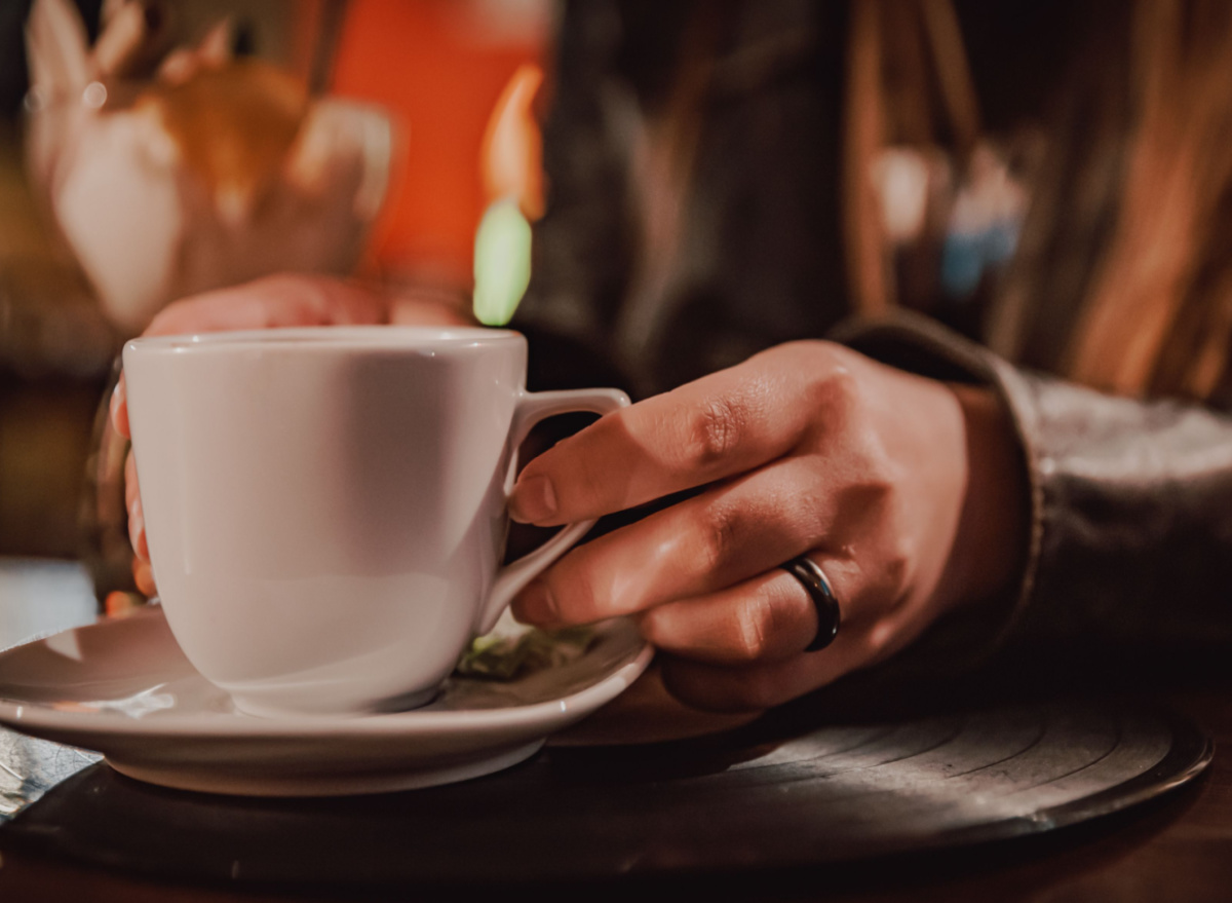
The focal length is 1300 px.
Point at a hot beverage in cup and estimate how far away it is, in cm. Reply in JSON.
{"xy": [335, 504], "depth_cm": 28.0}
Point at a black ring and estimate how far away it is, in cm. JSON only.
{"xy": [819, 600], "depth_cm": 31.8}
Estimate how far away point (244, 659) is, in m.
0.29
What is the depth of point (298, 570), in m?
0.28
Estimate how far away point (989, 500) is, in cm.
37.8
